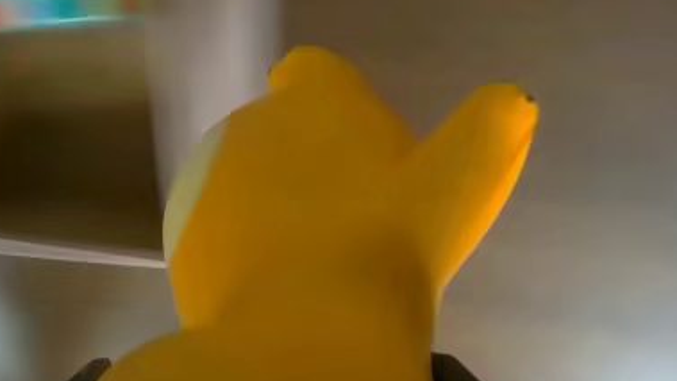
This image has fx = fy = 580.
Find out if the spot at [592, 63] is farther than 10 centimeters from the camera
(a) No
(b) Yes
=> b
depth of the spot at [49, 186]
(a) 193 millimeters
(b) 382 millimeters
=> b
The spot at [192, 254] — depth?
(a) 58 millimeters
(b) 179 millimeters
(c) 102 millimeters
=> c
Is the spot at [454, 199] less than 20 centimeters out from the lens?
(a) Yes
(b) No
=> a
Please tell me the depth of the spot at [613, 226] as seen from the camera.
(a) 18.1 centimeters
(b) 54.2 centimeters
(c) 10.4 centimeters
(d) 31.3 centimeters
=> d
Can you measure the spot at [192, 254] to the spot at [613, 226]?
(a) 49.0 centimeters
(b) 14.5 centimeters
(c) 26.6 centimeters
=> c
